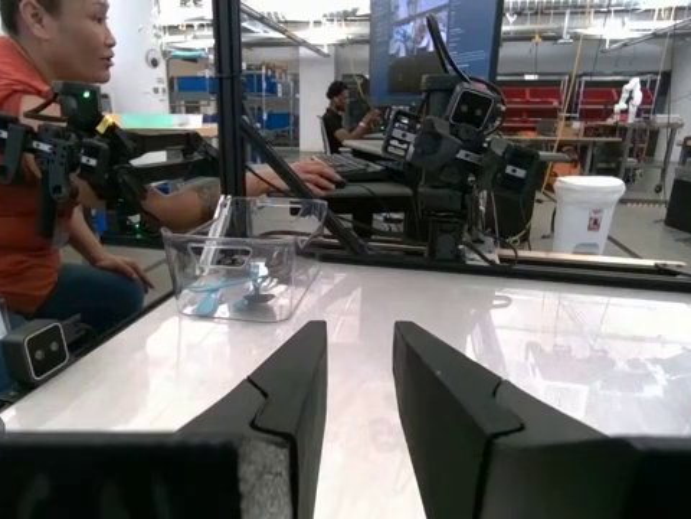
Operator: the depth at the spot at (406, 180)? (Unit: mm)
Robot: I'd estimate 1210 mm.
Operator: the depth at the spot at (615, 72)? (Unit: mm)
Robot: I'd estimate 4728 mm.
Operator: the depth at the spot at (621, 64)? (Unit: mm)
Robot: I'd estimate 4701 mm.
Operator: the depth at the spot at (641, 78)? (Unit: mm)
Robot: I'd estimate 4707 mm.
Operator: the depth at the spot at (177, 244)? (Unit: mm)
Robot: I'd estimate 588 mm.
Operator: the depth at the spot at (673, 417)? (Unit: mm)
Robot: I'd estimate 407 mm.
